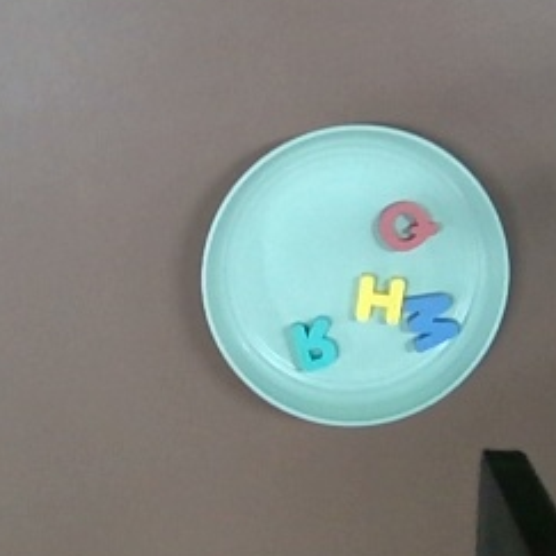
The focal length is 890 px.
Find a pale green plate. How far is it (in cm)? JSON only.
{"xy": [294, 234], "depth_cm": 59.0}
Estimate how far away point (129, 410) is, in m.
0.605
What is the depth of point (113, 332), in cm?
59.8
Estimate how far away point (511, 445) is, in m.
0.618
